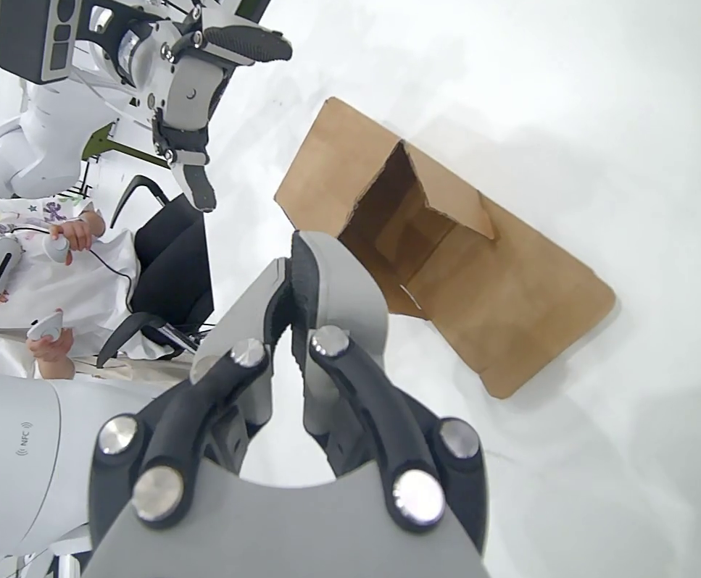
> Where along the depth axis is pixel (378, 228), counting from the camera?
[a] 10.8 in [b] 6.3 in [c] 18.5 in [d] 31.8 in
[a]
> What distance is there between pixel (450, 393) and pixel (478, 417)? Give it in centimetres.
2.0 cm.
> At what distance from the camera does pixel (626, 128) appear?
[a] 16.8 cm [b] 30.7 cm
[a]
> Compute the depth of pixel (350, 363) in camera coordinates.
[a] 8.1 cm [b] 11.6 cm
[a]
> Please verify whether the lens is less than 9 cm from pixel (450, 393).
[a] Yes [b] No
[b]
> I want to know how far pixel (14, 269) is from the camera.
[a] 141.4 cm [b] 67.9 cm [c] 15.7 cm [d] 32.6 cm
[b]
